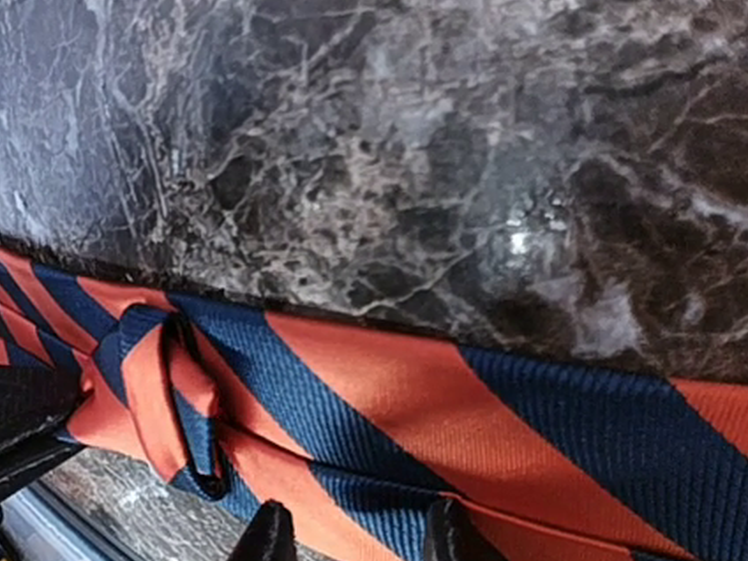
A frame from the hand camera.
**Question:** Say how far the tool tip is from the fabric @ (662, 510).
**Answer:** Close to 50 mm.

